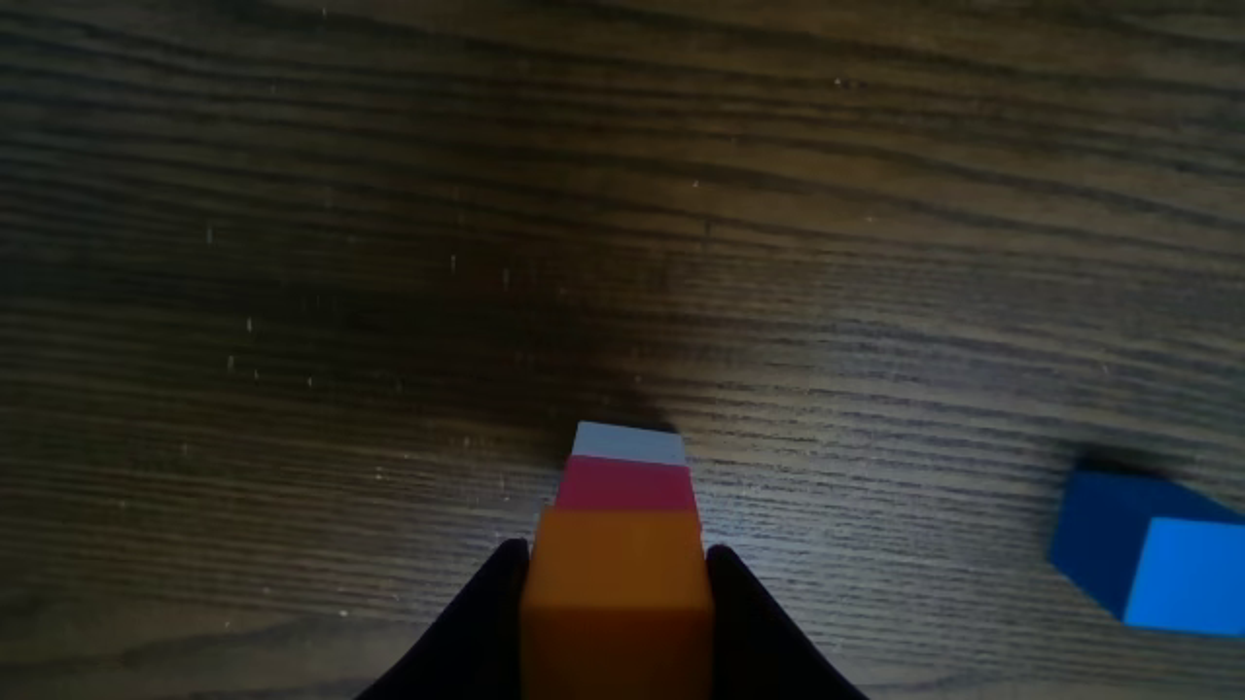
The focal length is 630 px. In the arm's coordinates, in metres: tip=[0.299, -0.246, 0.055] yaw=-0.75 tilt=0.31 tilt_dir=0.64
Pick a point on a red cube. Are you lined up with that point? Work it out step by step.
Red cube: pixel (631, 485)
Going straight down, the gripper lands at: (610, 584)
Gap right in the picture: about 0.004 m
Gap up in the picture: about 0.006 m
Picture right, in the arm's axes = (cos(yaw), sin(yaw)) = (cos(-0.75), sin(-0.75)) = (0.732, -0.682)
Picture up, in the arm's axes = (-sin(yaw), cos(yaw)) = (0.682, 0.732)
Move = gap right * picture right + gap up * picture up = 0.004 * (0.732, -0.682) + 0.006 * (0.682, 0.732) = (0.007, 0.002) m
Target = tip + move = (0.299, -0.246) + (0.007, 0.002) = (0.306, -0.244) m
Distance to move = sqrt(0.007^2 + 0.002^2) = 0.007 m
Lined up (within 0.02 m)? 0.007 < 0.02, so yes
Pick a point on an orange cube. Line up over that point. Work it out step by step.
Orange cube: pixel (613, 582)
Going straight down, the gripper lands at: (610, 584)
Gap right in the picture: about 0.000 m
Gap up in the picture: about 0.007 m
Picture right, in the arm's axes = (cos(yaw), sin(yaw)) = (cos(-0.75), sin(-0.75)) = (0.732, -0.682)
Picture up, in the arm's axes = (-sin(yaw), cos(yaw)) = (0.682, 0.732)
Move = gap right * picture right + gap up * picture up = 0.000 * (0.732, -0.682) + 0.007 * (0.682, 0.732) = (0.005, 0.005) m
Target = tip + move = (0.299, -0.246) + (0.005, 0.005) = (0.304, -0.241) m
Distance to move = sqrt(0.005^2 + 0.005^2) = 0.007 m
Lined up to begin with (within 0.02 m)? 0.007 < 0.02, so yes
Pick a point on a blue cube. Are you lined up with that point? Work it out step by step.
Blue cube: pixel (1150, 555)
Going straight down, the gripper lands at: (610, 584)
Gap right in the picture: about 0.116 m
Gap up in the picture: about -0.015 m (as if seen from straight overhead; perspective puts the point's pixel above the landing spot)
Picture right, in the arm's axes = (cos(yaw), sin(yaw)) = (cos(-0.75), sin(-0.75)) = (0.732, -0.682)
Picture up, in the arm's axes = (-sin(yaw), cos(yaw)) = (0.682, 0.732)
Move = gap right * picture right + gap up * picture up = 0.116 * (0.732, -0.682) + (-0.015) * (0.682, 0.732) = (0.075, -0.090) m
Target = tip + move = (0.299, -0.246) + (0.075, -0.090) = (0.374, -0.336) m
Distance to move = sqrt(0.075^2 + (-0.090)^2) = 0.117 m
Lined up (within 0.02 m)? 0.117 >= 0.02, so no
